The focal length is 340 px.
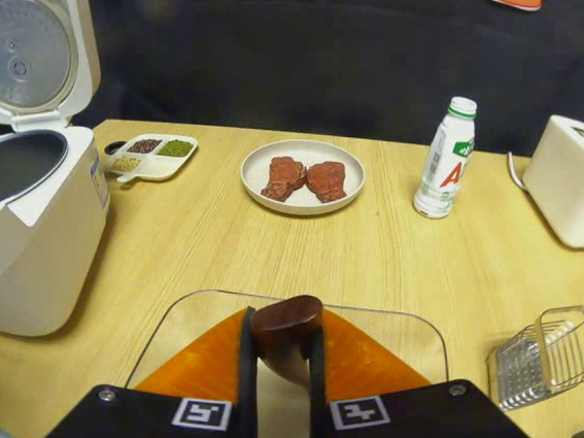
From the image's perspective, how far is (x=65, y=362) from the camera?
0.257 m

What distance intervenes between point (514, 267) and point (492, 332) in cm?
13.1

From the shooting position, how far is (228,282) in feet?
1.234

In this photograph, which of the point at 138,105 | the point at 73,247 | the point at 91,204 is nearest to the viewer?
the point at 73,247

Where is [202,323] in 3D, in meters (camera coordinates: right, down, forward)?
(-0.091, 0.126, 0.321)

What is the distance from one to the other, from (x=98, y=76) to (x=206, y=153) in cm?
30.9

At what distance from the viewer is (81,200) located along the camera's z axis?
0.313 meters

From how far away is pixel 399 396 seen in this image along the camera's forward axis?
0.074 meters

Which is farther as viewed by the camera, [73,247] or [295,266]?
[295,266]

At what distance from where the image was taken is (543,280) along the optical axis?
1.165 feet

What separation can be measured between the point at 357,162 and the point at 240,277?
30.6cm

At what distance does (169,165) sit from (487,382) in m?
0.607

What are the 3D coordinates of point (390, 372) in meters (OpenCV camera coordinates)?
(0.032, 0.058, 0.095)

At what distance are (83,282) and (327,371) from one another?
32.9 cm

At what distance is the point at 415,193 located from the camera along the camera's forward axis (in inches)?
20.86

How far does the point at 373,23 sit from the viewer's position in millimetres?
561

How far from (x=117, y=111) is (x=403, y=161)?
2.599 ft

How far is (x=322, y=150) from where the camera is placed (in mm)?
602

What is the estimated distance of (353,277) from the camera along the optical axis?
0.387m

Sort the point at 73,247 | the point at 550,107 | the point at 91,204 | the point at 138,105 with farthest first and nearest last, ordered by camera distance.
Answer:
1. the point at 138,105
2. the point at 550,107
3. the point at 91,204
4. the point at 73,247

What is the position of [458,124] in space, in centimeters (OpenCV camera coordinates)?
(22.4, -13.4, 38.1)

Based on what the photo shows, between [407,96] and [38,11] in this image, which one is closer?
[38,11]

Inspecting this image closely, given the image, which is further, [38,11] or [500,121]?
[500,121]
